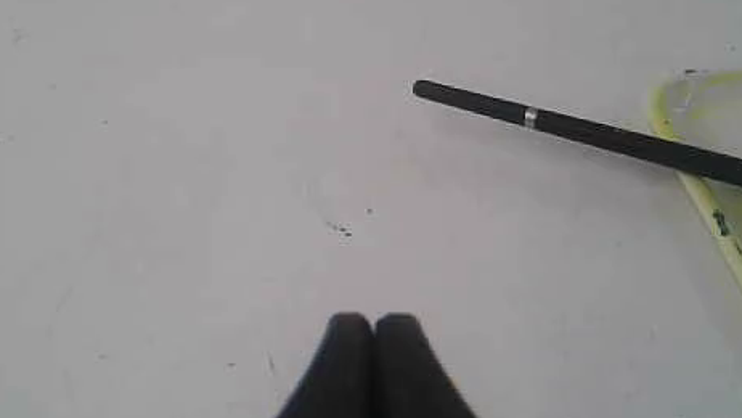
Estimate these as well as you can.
With respect to the fingers, the brush located at [623, 139] is located on the right.
The fingertips would draw even with the brush located at [623, 139] after a forward move of 0.214 metres.
